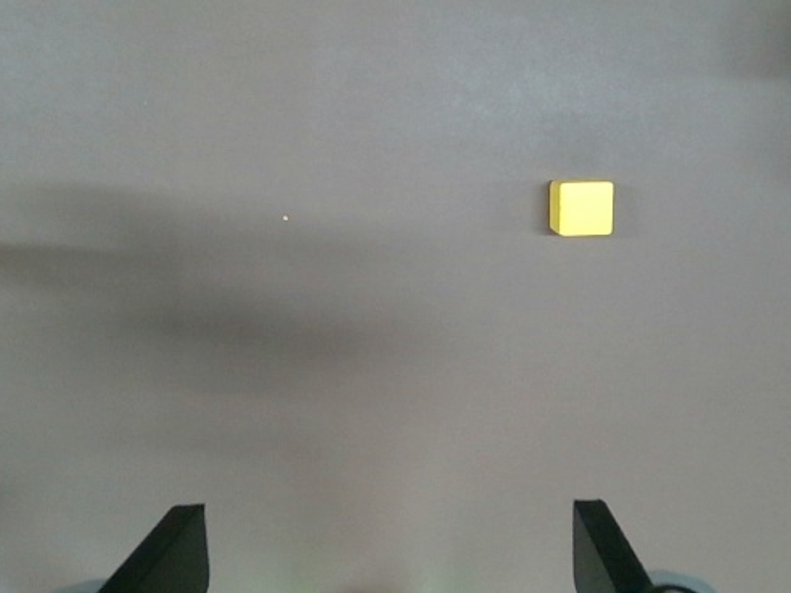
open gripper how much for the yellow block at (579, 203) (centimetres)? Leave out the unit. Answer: 5.8
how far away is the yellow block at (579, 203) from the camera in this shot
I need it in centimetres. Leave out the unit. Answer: 58.0
